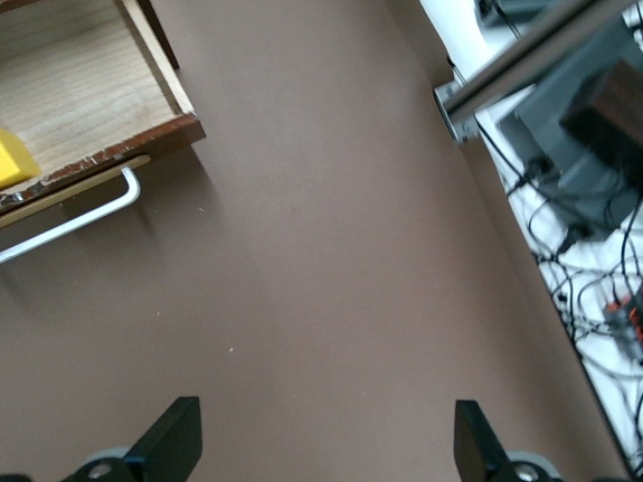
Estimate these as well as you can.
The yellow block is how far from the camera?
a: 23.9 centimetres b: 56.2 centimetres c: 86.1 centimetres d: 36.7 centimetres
d
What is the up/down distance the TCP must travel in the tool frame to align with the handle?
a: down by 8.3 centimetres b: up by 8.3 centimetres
b
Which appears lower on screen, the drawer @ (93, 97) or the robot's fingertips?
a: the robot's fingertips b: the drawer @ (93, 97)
a
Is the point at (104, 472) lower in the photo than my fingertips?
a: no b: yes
b
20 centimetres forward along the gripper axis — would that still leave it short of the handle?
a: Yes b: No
a
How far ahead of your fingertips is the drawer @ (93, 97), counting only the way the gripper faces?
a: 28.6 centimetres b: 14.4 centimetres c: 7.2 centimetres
a
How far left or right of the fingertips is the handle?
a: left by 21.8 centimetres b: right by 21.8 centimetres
a
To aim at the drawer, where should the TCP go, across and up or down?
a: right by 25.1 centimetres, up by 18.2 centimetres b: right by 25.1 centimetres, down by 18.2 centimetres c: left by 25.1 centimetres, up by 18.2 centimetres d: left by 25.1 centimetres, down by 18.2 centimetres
c
